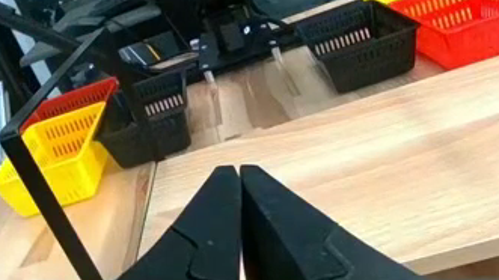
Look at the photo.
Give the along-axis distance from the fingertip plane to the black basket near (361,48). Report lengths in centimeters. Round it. 40
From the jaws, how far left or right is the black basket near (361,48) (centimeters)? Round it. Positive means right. +16
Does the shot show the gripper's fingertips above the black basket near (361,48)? no
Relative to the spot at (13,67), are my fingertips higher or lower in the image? lower
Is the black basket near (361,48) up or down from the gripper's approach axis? down
